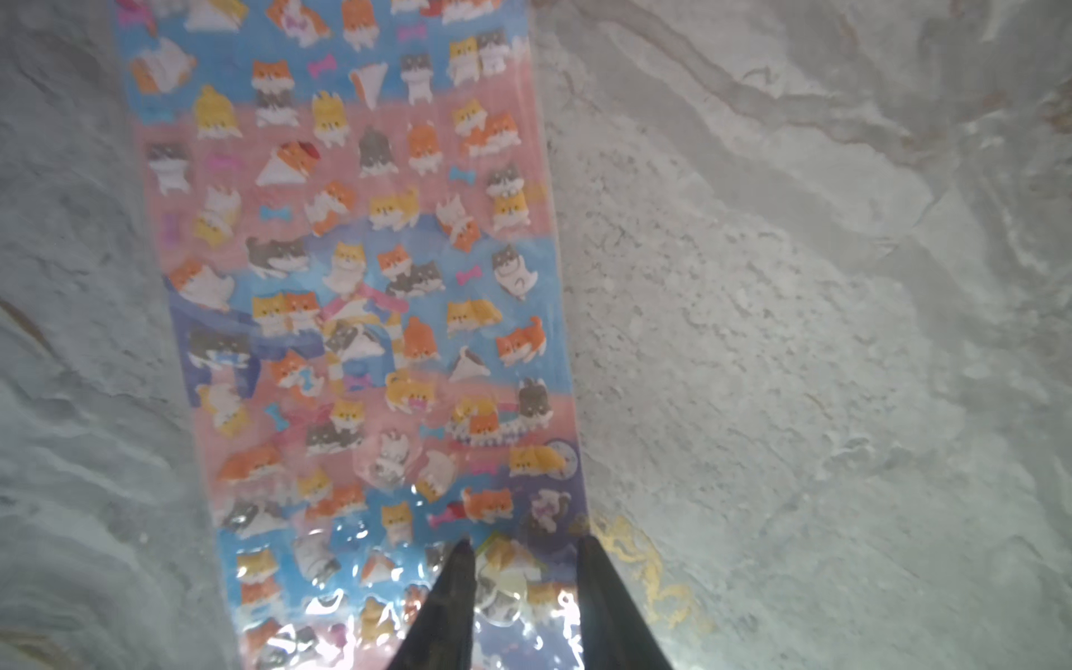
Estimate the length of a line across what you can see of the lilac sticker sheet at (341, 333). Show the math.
Actual size ~ 9.7 cm
Edge pixels: (181, 355), (560, 305)
Size in the image = sqrt((560 - 181)**2 + (355 - 305)**2) = 382 px
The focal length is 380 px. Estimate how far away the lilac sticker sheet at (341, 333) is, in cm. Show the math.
Distance = focal length * actual size / size in the image = 380 * 9.7 / 382 = 9.6 cm
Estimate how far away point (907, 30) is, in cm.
10.2
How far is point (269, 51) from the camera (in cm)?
9.1
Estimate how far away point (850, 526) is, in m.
0.110
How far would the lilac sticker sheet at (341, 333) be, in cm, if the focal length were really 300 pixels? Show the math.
Distance = focal length * actual size / size in the image = 300 * 9.7 / 382 = 7.6 cm
